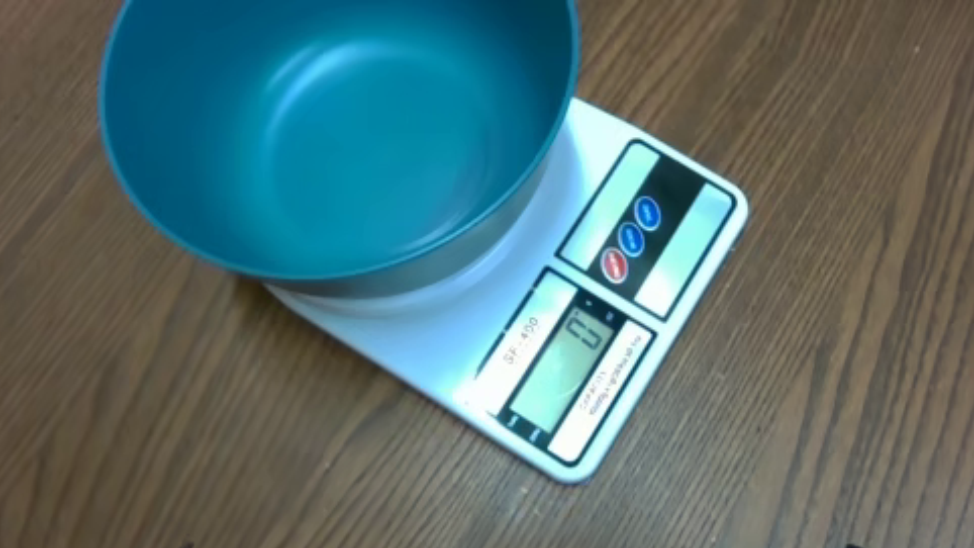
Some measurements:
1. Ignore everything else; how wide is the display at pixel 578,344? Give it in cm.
around 2.1 cm
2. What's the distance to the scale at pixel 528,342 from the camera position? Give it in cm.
around 27.7 cm
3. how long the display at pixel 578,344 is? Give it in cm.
around 5.1 cm
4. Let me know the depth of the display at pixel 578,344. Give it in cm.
around 27.7 cm
